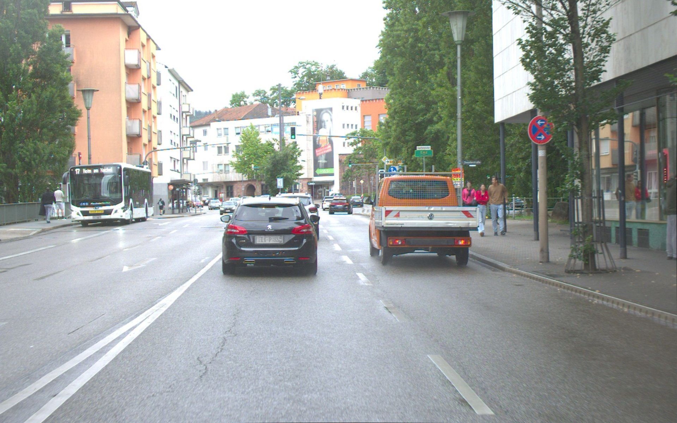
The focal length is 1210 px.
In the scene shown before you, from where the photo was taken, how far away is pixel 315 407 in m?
8.91

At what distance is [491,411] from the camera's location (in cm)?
883

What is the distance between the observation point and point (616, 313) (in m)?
15.7

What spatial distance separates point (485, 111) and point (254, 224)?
35833 mm

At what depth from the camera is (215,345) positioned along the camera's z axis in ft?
40.7

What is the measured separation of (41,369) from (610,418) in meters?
5.21

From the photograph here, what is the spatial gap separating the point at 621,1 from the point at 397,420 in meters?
17.9

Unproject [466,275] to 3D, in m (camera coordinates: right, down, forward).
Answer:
(2.53, 1.31, 23.41)

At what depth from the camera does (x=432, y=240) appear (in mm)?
25827

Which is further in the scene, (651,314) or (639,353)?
(651,314)

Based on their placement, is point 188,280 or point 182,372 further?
point 188,280

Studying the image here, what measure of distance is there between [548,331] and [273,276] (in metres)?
9.78

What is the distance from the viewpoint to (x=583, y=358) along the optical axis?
37.2 ft

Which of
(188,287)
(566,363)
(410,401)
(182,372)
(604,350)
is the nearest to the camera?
(410,401)

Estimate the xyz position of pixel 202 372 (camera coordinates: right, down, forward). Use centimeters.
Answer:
(-119, 146, 1075)

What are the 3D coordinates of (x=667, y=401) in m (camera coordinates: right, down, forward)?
(2.51, 1.46, 9.15)

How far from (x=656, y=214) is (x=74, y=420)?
27475 mm

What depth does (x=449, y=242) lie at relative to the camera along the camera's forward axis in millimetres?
24227

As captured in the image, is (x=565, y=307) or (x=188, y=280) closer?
(x=565, y=307)

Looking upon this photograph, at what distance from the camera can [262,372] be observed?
1074cm

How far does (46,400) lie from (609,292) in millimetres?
10824

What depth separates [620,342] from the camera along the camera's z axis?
41.7 ft

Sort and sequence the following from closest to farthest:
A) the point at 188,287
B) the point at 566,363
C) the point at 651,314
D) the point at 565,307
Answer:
the point at 566,363, the point at 651,314, the point at 565,307, the point at 188,287
